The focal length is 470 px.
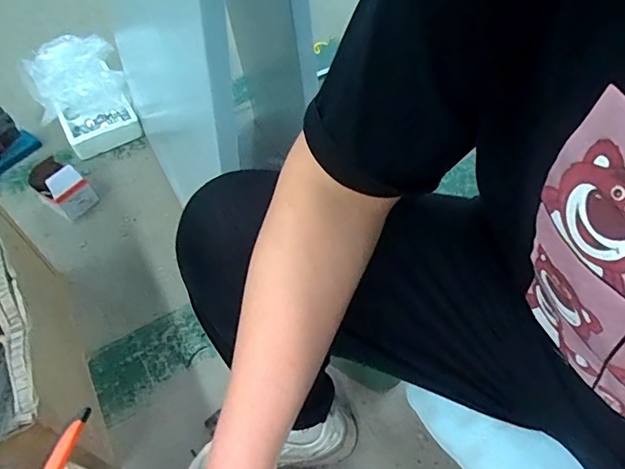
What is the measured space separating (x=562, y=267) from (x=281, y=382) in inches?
7.30

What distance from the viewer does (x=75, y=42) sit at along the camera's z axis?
1.205m

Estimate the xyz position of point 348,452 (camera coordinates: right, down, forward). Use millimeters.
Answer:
(54, 331, 709)

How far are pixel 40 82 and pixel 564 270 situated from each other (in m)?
1.316

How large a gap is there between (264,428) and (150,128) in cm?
102.0

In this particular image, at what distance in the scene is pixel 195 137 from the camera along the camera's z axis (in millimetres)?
1259

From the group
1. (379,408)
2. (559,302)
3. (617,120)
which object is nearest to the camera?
(617,120)

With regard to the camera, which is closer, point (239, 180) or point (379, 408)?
point (239, 180)

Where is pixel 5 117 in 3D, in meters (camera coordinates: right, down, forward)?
(-0.749, -0.284, 1.141)

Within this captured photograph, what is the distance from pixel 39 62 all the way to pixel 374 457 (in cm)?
118.5

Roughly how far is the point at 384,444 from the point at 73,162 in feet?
3.188

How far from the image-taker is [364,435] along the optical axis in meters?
0.725

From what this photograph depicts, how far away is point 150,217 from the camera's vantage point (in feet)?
3.490

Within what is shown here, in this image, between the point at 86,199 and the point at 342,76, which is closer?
the point at 342,76

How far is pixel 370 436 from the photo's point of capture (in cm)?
72.3

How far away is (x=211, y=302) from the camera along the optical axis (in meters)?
0.495

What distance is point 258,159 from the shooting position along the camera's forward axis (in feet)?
3.674

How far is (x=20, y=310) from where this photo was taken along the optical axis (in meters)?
0.629

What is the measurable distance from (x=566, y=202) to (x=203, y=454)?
642mm

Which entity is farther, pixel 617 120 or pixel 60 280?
pixel 60 280

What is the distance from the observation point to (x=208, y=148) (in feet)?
4.245

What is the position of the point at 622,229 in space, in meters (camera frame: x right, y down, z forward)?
(0.122, -0.002, 0.183)

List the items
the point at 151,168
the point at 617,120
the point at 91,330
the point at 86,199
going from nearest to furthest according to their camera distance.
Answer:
the point at 617,120, the point at 91,330, the point at 86,199, the point at 151,168
